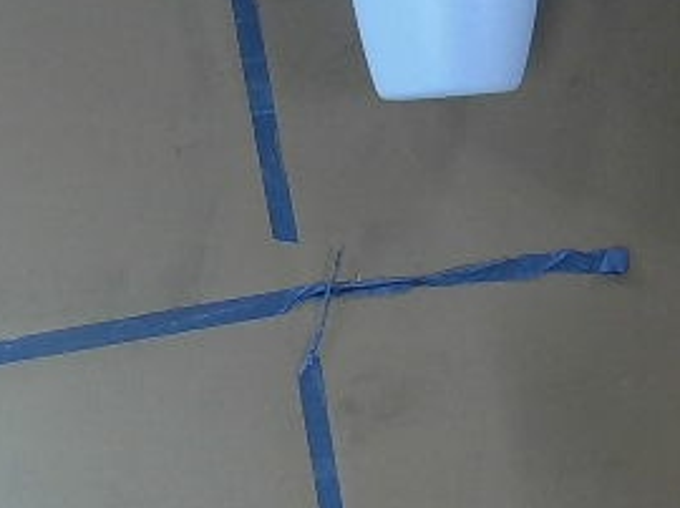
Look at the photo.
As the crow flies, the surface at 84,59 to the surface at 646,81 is 22.4 cm.
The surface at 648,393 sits 48.9 cm from the camera.
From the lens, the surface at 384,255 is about 48.0 cm away.
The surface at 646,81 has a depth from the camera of 48.8 cm.
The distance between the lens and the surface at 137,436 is 47.2 cm.
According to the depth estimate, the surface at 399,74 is 42.9 cm from the camera.
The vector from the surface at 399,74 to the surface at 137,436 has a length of 17.8 cm.
